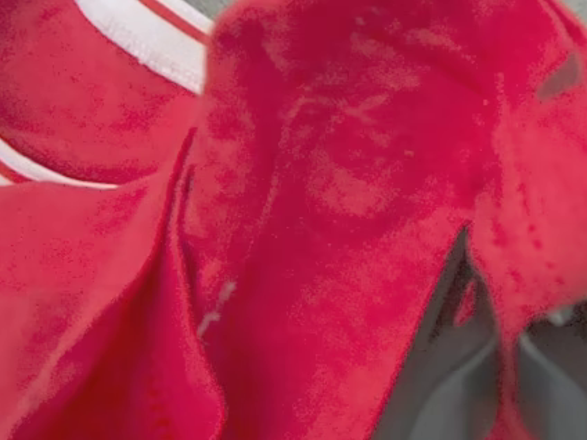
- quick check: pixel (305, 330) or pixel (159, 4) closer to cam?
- pixel (305, 330)
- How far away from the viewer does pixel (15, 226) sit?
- 0.202 meters
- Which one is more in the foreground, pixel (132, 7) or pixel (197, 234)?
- pixel (197, 234)
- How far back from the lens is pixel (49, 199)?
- 0.203 meters
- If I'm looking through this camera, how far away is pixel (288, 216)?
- 0.147 meters
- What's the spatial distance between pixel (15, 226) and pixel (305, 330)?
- 0.090 meters
